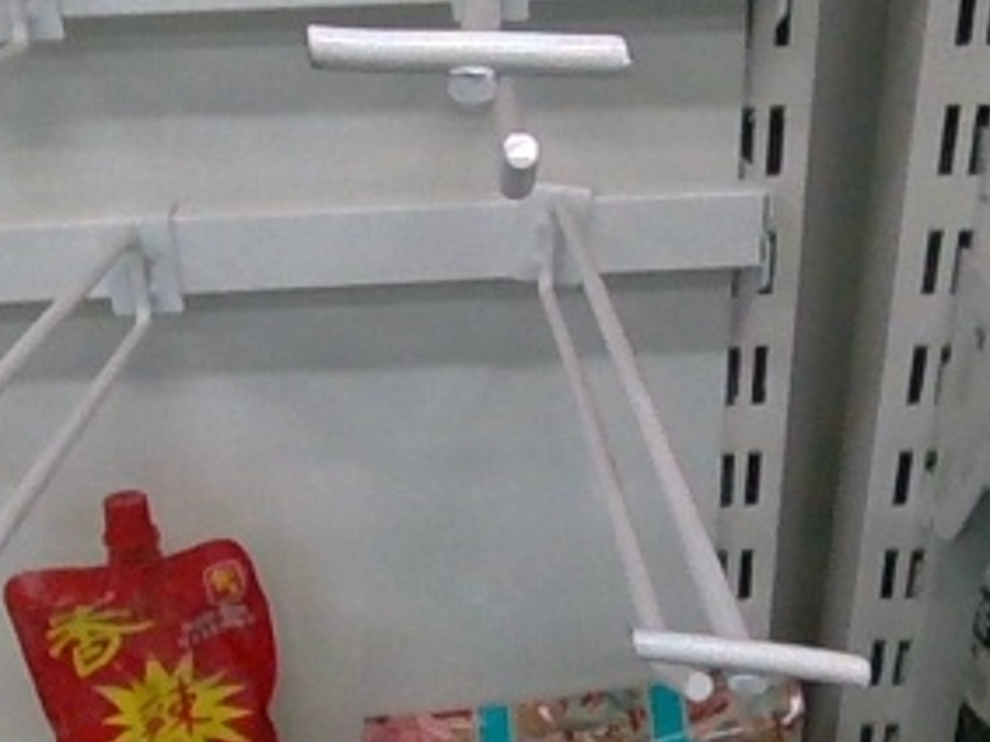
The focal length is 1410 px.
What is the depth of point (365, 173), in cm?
50.8
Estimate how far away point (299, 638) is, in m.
0.609
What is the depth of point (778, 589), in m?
0.654
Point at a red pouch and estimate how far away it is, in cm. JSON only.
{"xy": [148, 649], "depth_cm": 55.1}
